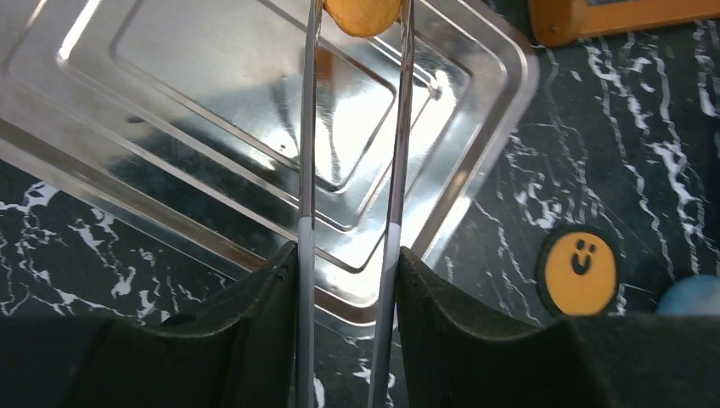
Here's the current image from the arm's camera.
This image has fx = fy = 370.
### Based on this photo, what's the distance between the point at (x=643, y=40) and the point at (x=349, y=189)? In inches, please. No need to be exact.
11 inches

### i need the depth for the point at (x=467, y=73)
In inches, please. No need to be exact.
11 inches

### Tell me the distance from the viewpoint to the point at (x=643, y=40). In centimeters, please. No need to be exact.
30 centimeters

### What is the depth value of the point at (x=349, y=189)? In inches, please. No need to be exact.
11 inches

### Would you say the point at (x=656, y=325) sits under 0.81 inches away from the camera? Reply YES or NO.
NO

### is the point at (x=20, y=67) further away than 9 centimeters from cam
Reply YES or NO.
YES

